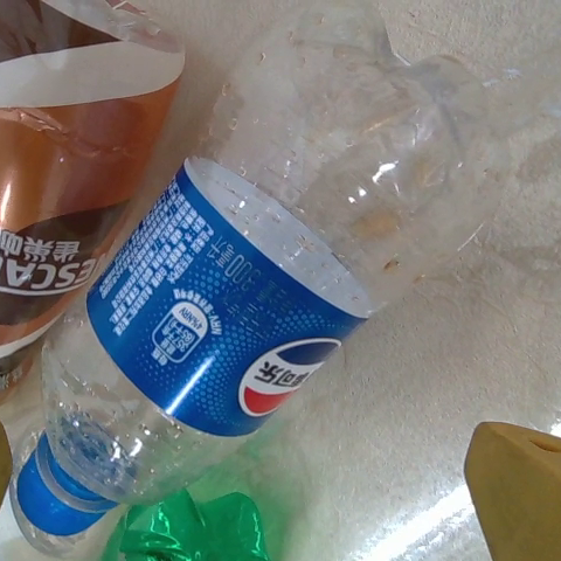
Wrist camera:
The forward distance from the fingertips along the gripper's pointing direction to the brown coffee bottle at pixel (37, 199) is 3.8 cm.
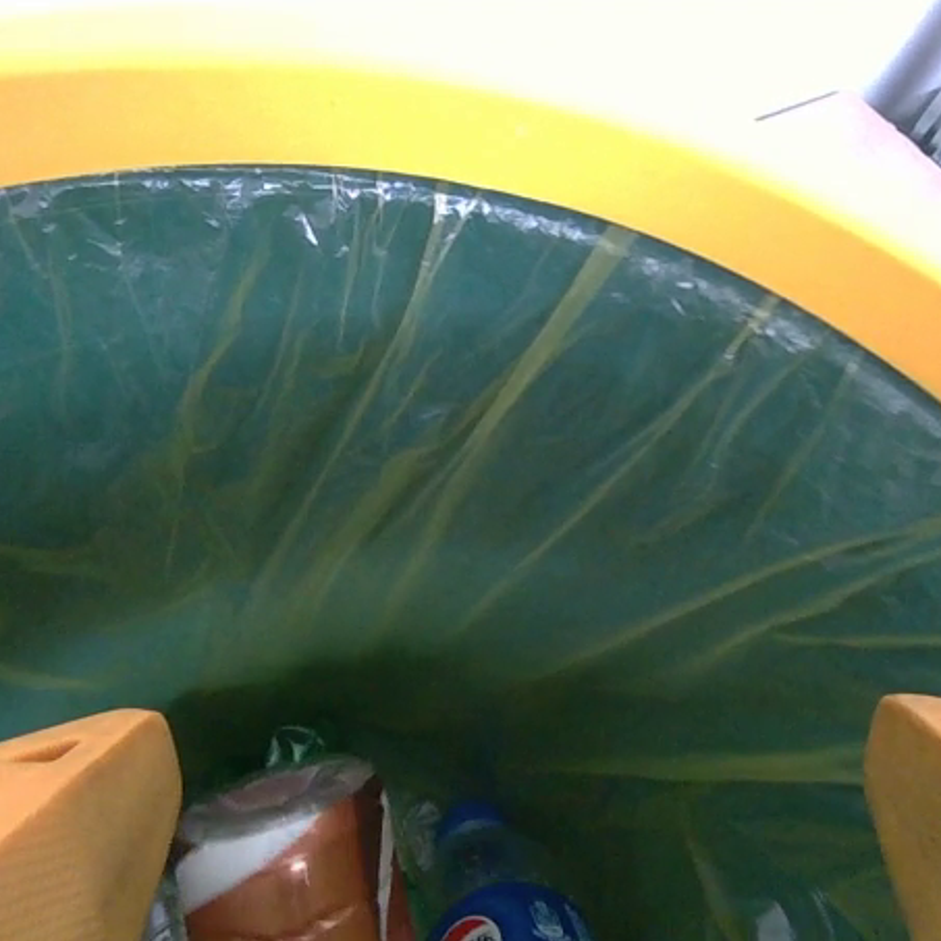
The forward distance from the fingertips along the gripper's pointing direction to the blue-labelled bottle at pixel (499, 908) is 9.9 cm.
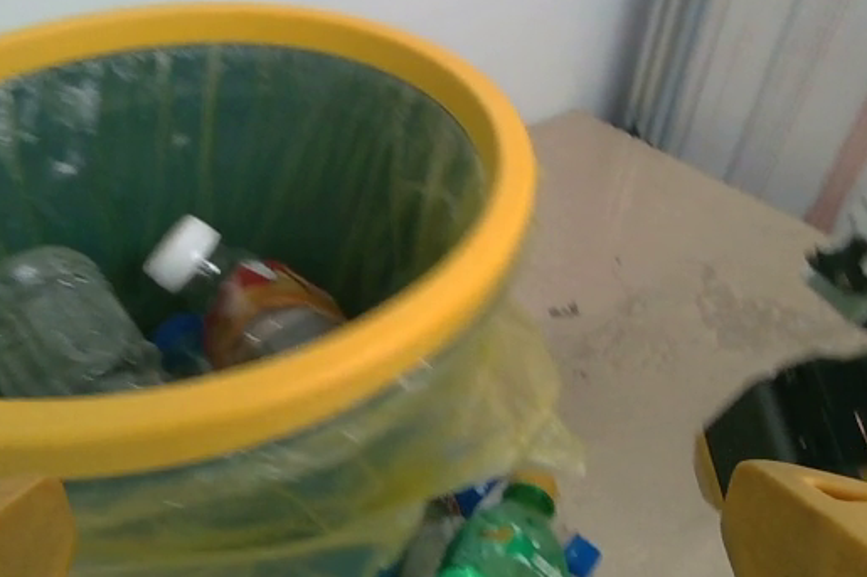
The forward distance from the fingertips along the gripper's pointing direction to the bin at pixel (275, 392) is 5.3 cm.
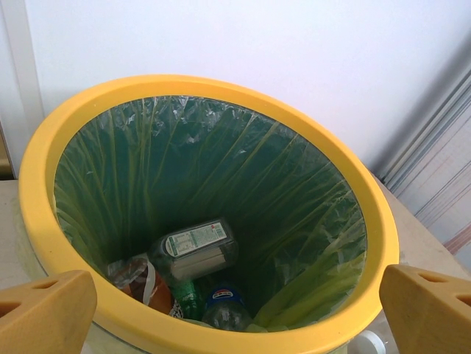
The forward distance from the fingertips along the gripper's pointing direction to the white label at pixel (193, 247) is 21.7 cm.
